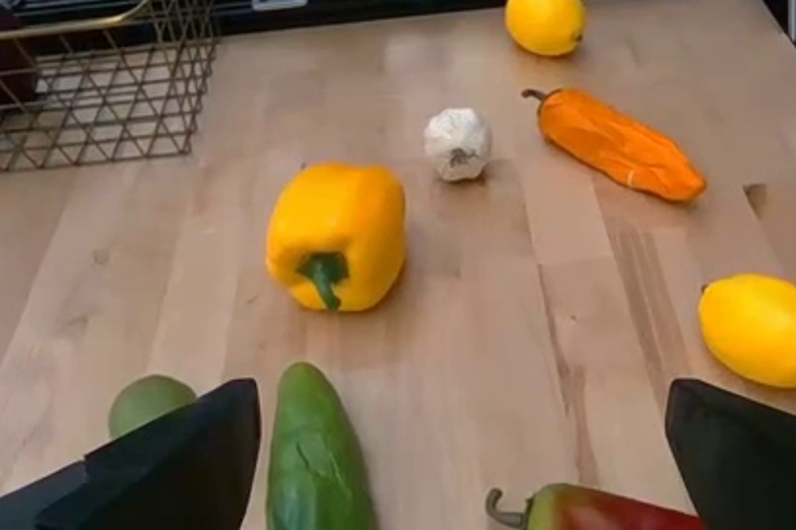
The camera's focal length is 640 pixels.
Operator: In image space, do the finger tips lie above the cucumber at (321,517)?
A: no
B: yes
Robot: B
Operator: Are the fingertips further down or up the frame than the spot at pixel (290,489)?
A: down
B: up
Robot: B
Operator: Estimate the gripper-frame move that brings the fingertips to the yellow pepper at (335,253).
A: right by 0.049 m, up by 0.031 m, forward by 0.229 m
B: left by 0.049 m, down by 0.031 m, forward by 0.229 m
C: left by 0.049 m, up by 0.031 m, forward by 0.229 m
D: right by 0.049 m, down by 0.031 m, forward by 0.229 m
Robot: B
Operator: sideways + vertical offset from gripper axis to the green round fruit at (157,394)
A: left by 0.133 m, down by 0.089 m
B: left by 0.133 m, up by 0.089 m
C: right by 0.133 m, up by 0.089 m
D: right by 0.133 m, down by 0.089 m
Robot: A
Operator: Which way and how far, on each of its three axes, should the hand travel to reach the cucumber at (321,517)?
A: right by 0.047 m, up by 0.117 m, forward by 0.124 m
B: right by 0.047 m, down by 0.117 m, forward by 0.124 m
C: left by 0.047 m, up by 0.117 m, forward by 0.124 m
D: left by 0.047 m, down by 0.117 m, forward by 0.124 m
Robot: D
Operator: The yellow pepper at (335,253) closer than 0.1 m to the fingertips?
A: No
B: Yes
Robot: A
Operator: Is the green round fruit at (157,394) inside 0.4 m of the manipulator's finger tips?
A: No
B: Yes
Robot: B
